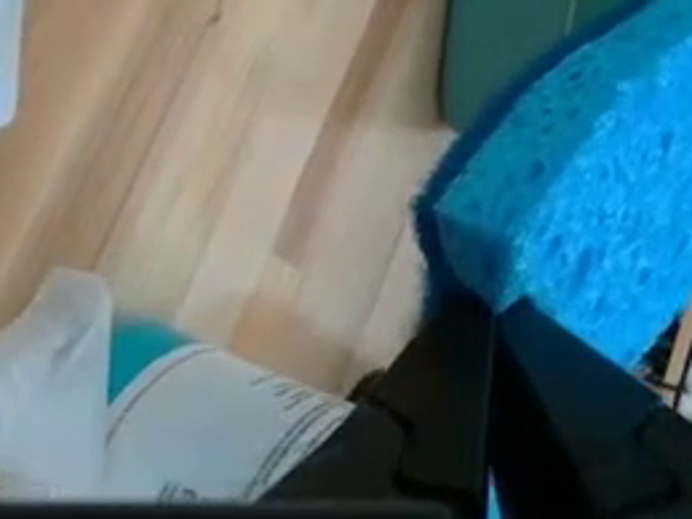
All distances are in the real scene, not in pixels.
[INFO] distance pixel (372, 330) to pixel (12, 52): 0.360 metres
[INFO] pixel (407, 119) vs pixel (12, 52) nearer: pixel (12, 52)
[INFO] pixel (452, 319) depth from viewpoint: 0.095 metres
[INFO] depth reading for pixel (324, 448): 0.069 metres
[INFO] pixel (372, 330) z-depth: 0.540 metres
